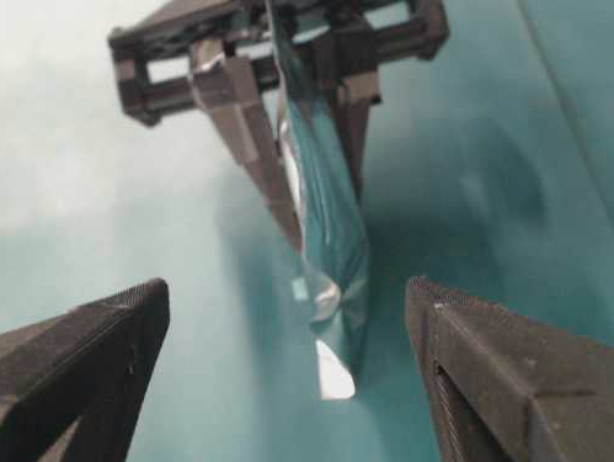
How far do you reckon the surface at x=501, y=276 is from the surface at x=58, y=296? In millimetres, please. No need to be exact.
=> 233 mm.
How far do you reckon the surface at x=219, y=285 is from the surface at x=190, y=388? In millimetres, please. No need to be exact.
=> 56 mm.
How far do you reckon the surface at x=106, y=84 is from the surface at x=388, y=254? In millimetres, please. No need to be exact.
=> 219 mm.
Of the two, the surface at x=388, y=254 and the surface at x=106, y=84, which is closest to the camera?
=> The surface at x=388, y=254.
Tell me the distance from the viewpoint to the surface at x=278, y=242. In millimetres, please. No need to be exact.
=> 416 mm.
